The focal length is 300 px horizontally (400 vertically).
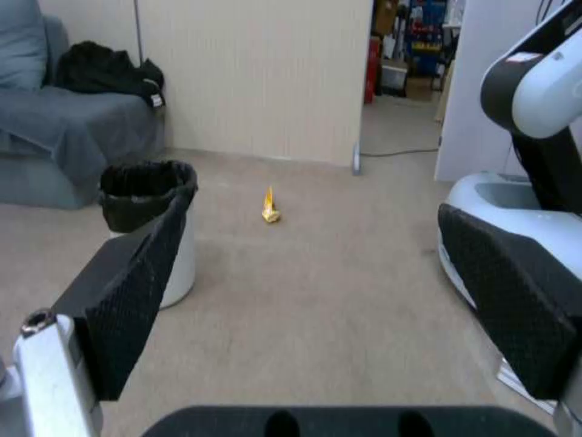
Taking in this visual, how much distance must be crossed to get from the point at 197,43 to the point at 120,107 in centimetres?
53.1

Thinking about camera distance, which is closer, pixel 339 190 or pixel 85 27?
pixel 339 190

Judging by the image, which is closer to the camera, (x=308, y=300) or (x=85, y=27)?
(x=308, y=300)

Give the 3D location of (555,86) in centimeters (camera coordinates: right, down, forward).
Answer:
(55.5, -21.2, 62.6)

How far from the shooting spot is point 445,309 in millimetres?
839

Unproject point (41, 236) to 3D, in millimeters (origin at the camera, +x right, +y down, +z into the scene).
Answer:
(-869, 41, 1024)

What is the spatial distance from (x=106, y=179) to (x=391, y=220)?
1.021 m

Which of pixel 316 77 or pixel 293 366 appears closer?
pixel 293 366

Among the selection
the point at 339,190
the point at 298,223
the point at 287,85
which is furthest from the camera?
the point at 287,85

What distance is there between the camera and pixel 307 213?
49.41 inches

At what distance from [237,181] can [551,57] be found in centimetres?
118.4

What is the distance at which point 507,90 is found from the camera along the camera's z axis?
2.361 ft

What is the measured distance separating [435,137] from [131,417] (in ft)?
8.158

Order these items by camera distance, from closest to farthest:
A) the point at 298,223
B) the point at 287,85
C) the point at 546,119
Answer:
the point at 546,119
the point at 298,223
the point at 287,85

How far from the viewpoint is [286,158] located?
1.782m

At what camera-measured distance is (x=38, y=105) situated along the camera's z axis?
1163mm

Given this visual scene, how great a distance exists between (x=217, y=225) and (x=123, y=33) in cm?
116.6

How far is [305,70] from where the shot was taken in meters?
1.629

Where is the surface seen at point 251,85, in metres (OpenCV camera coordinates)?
(-0.232, -0.570, 1.679)

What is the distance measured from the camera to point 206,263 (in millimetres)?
953

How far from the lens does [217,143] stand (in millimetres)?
1800

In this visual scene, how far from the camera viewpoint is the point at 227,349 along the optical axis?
27.43 inches

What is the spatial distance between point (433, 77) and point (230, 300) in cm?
645.6
